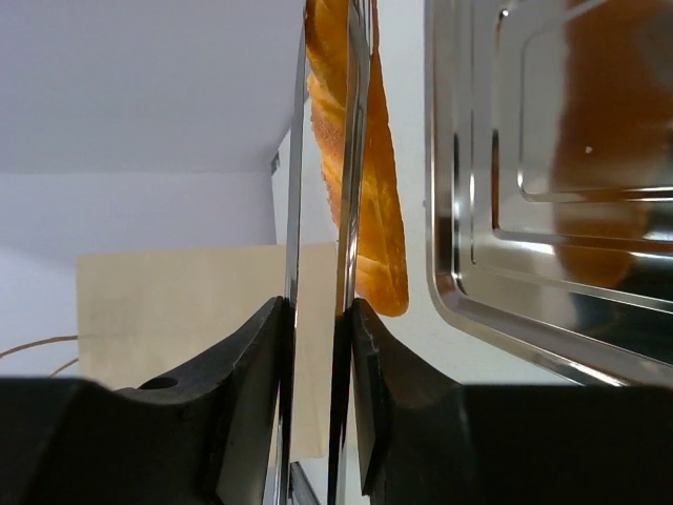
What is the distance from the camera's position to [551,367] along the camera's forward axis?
21.4 cm

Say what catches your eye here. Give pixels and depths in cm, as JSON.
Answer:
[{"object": "bread loaf", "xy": [384, 231], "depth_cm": 15.2}]

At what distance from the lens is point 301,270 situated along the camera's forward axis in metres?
0.538

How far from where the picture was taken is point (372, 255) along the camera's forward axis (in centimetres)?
15.3

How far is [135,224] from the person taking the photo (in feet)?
3.149

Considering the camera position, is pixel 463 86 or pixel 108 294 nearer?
pixel 463 86

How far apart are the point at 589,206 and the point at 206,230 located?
36.67 inches

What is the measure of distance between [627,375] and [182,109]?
0.665 meters

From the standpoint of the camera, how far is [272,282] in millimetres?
517

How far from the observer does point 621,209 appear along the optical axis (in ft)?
0.568

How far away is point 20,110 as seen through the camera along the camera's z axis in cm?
59.1

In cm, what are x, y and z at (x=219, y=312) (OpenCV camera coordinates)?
(-13.9, 6.4, 48.7)

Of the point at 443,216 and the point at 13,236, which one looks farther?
the point at 13,236

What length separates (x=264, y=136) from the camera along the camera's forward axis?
0.813 m

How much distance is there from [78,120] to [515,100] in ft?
2.204

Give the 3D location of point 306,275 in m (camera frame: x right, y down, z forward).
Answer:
(-0.040, 0.021, 0.538)

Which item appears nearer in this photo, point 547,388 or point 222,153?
point 547,388

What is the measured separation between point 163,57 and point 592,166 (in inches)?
19.02
